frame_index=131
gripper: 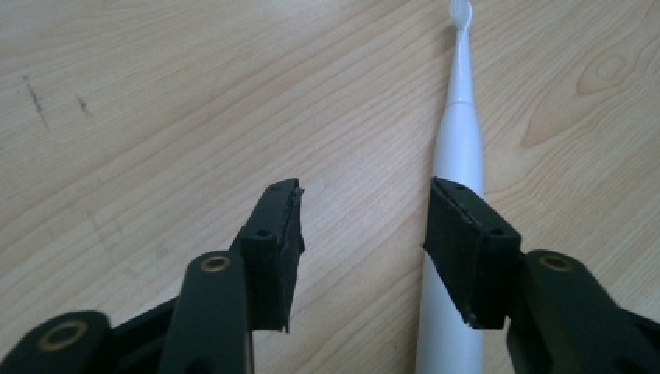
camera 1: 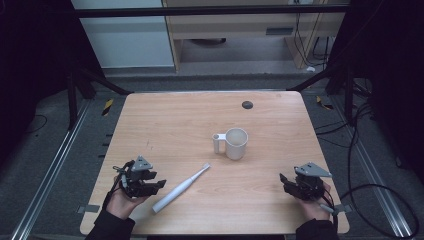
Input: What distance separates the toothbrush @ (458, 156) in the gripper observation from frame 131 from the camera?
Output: approx. 6.5 inches
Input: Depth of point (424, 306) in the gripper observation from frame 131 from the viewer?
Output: approx. 5.7 inches
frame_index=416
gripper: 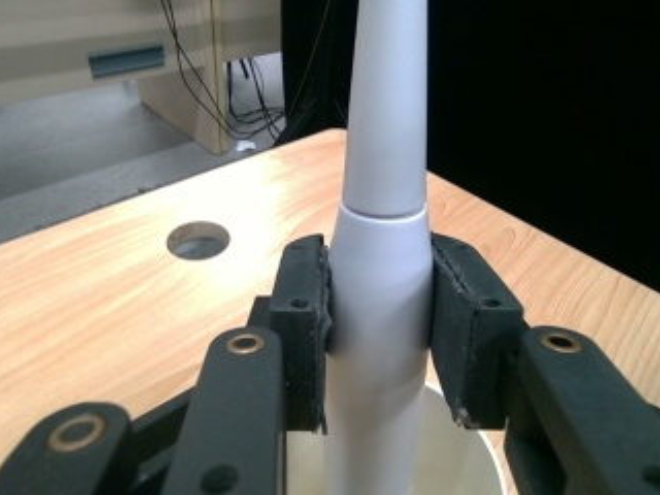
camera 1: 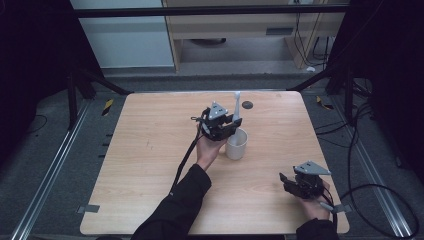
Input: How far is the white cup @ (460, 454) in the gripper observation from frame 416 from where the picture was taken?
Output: approx. 6.5 inches
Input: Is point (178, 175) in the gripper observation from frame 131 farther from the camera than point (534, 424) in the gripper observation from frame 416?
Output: yep
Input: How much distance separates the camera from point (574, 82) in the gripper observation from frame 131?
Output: approx. 8.0 inches
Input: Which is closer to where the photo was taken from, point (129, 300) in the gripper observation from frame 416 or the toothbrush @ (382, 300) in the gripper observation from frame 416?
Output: the toothbrush @ (382, 300) in the gripper observation from frame 416
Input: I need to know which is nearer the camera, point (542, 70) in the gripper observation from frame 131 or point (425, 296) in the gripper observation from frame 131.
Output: point (425, 296) in the gripper observation from frame 131
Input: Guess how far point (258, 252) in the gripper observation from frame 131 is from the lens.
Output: approx. 2.9 inches
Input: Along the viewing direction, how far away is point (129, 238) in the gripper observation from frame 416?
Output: approx. 13.9 inches
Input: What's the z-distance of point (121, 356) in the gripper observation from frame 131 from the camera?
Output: approx. 2.4 inches
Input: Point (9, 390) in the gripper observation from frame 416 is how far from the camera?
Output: approx. 9.7 inches
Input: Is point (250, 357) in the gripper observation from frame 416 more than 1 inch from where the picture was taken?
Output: yep
